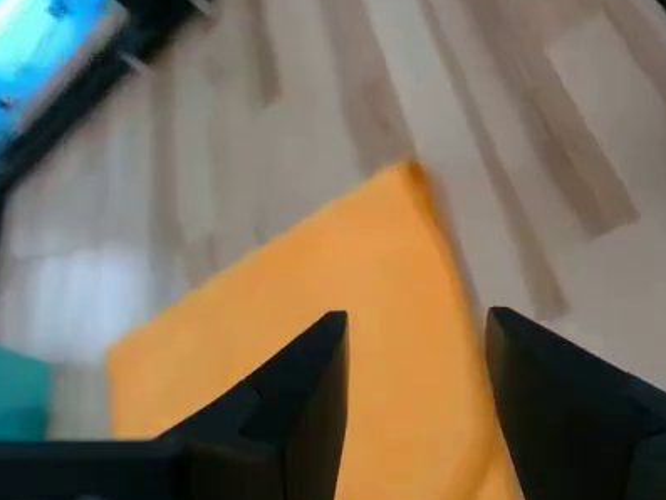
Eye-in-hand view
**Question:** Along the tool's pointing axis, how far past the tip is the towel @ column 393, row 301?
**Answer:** approximately 0.169 m

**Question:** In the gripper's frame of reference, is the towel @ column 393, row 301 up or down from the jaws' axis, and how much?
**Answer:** 0.078 m down

